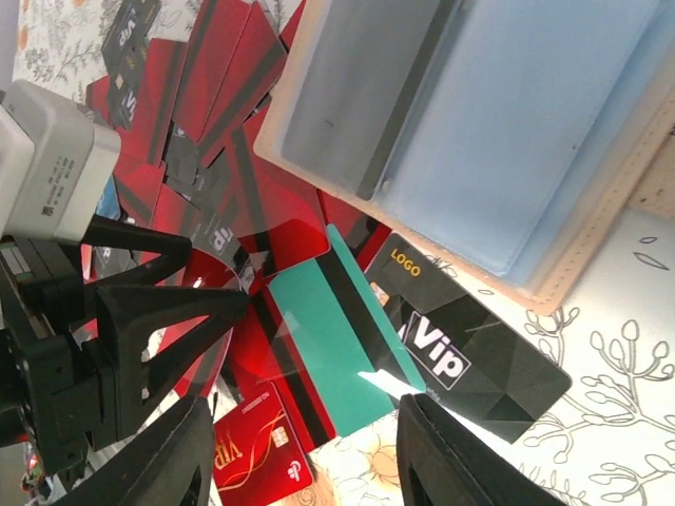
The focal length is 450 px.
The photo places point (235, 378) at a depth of 25.5 cm.
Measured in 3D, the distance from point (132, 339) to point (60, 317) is 2.7 cm.
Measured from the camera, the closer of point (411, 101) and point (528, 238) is point (528, 238).
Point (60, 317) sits 15.6 cm from the camera.
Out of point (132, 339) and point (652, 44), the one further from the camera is point (132, 339).
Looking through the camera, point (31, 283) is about 15.2 cm away.
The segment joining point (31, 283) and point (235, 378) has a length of 13.1 cm.
